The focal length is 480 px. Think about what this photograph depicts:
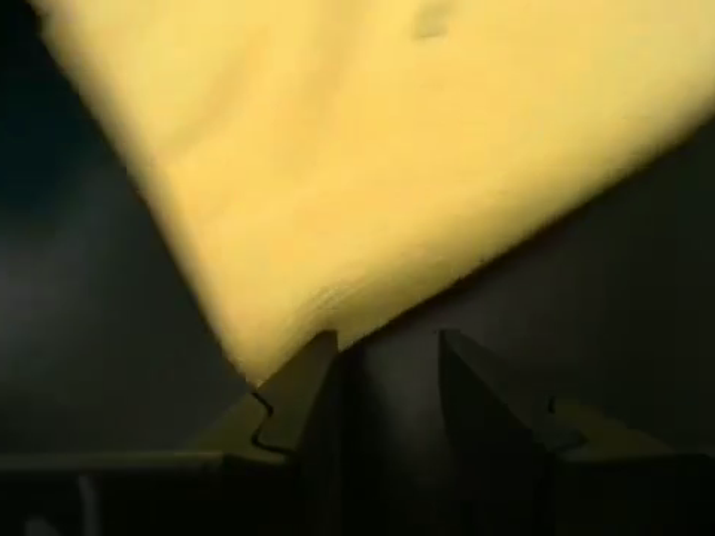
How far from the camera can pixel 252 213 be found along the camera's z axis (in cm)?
11.6

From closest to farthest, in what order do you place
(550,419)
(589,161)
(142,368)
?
(550,419)
(589,161)
(142,368)

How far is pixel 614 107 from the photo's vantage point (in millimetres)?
103

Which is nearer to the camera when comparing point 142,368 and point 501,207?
point 501,207

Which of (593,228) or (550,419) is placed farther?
(593,228)

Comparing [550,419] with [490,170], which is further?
[490,170]

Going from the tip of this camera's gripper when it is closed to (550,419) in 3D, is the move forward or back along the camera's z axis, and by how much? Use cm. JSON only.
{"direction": "back", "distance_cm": 4.3}

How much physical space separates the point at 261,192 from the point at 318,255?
2.1 centimetres

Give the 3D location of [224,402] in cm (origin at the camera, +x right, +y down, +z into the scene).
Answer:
(-3.3, 3.3, 11.8)

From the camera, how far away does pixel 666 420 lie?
0.320 ft

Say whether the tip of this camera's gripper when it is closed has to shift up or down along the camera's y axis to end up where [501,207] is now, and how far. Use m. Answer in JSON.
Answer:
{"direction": "up", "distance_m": 0.033}

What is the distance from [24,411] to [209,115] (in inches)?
3.76

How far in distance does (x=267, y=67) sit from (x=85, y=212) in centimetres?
7.8

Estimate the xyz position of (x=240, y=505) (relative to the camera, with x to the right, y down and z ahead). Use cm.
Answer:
(-1.0, 2.0, 3.9)

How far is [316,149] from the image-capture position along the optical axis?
0.367ft

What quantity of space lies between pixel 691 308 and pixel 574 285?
0.02 meters

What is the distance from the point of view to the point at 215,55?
0.373ft

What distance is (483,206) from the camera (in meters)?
0.10

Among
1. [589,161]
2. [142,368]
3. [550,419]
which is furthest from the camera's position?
[142,368]

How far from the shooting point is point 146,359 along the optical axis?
0.13 meters

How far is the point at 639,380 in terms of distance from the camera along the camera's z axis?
0.331 feet

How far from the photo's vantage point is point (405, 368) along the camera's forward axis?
0.11 meters

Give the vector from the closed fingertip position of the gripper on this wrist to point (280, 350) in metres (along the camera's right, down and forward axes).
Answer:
(-0.026, 0.000, 0.006)

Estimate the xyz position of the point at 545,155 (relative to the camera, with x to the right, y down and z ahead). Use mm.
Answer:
(40, -24, 102)

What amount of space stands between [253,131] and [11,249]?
95 millimetres

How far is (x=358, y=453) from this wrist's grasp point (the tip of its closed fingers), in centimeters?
2.3

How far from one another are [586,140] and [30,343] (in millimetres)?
154
